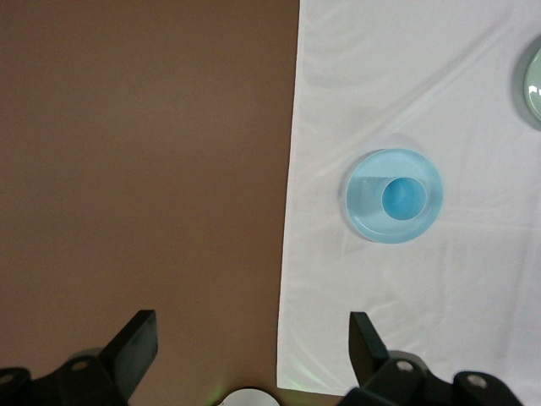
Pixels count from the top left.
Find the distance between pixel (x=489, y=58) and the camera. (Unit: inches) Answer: Its depth is about 23.0 inches.
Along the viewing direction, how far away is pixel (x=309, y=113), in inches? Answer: Maybe 24.2 inches.
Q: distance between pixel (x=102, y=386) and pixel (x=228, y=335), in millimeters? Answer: My estimate is 658 millimeters.
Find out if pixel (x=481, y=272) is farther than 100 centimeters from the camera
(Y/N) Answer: N
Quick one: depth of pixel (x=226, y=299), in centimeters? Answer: The camera is 69.2 centimeters from pixel (x=226, y=299).
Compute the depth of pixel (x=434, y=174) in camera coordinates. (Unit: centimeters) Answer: Depth: 62.1 centimeters.
